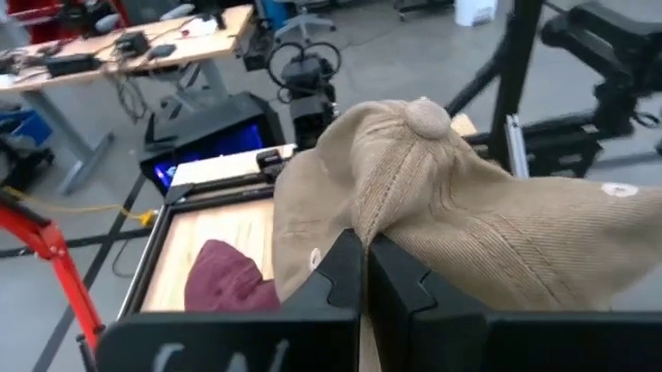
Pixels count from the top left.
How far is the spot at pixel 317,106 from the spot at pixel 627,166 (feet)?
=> 6.5
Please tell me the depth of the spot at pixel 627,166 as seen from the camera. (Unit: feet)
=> 5.6
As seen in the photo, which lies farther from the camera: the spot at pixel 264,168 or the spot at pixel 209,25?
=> spot at pixel 209,25
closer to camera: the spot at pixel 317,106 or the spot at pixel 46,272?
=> spot at pixel 317,106
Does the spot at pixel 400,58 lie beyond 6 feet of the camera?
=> yes
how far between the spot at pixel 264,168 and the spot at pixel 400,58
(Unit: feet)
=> 9.2
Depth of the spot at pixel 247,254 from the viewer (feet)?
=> 2.1
